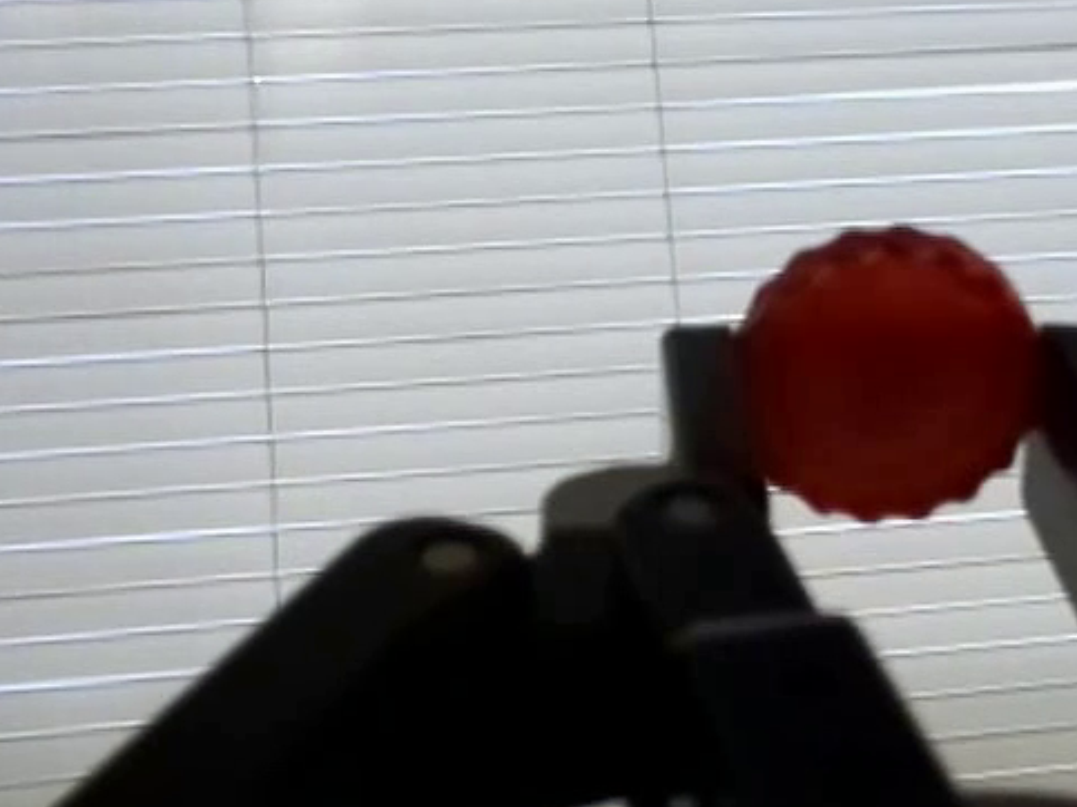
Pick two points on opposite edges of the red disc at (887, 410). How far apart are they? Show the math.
True size ≈ 2.8 cm
Edges: (887, 230), (887, 516)
Size in pixels = 516 - 230 = 286 px
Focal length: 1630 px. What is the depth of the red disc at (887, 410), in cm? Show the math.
Depth = focal length · true size / size in pixels = 1630 · 2.8 / 286 = 16.0 cm
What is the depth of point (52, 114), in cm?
76.6
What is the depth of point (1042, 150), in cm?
82.2
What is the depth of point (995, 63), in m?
0.821
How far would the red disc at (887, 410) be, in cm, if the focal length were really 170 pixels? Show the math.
Depth = focal length · true size / size in pixels = 170 · 2.8 / 286 = 1.7 cm
